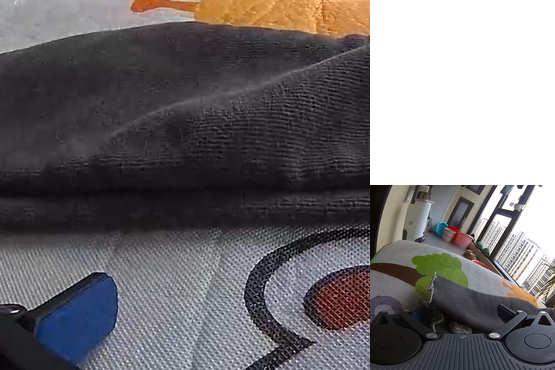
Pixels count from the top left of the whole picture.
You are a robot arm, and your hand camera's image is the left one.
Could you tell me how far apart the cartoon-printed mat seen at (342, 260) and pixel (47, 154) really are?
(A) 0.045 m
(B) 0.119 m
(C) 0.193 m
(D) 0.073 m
B
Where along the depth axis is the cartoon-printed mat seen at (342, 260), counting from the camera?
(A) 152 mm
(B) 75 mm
A
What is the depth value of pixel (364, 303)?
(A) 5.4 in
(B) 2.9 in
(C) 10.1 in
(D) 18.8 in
A
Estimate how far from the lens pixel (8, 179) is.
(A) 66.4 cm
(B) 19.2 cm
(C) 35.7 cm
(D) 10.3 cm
B
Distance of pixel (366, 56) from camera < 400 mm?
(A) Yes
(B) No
A
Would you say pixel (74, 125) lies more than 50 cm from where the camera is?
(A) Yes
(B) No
B
